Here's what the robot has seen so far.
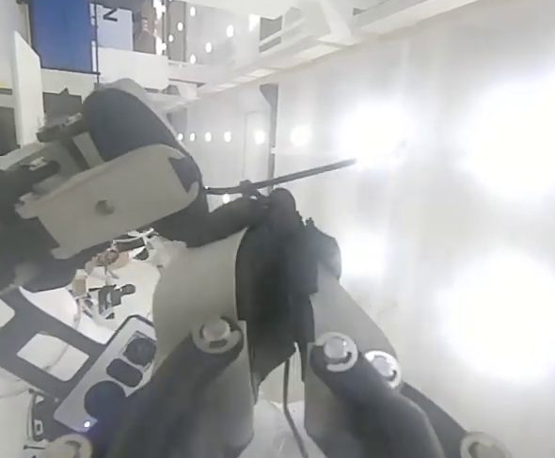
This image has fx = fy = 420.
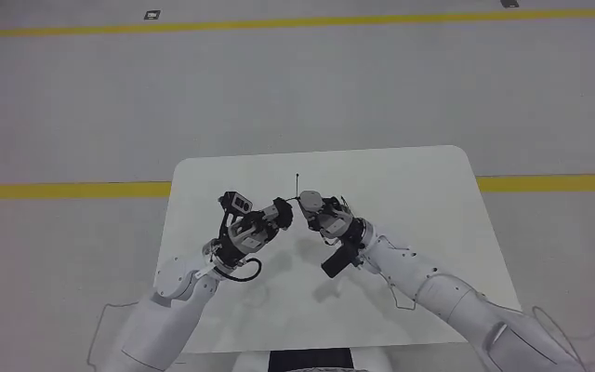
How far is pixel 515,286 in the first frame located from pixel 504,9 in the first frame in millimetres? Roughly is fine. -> That's roughly 2577 millimeters.
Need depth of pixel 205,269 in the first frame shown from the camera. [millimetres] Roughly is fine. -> Close to 123 millimeters.
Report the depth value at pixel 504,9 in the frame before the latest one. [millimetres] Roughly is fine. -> The depth is 3957 millimeters.
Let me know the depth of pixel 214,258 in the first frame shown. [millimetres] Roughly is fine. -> Close to 124 millimeters.
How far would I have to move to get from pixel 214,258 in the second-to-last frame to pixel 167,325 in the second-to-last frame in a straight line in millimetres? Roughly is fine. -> Roughly 24 millimeters.
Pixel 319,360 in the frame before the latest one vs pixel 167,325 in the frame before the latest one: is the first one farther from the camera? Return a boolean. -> False
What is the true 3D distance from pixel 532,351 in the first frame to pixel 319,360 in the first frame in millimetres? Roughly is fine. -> Roughly 4314 millimeters.
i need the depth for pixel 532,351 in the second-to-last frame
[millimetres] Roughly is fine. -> Somewhere near 3615 millimeters.
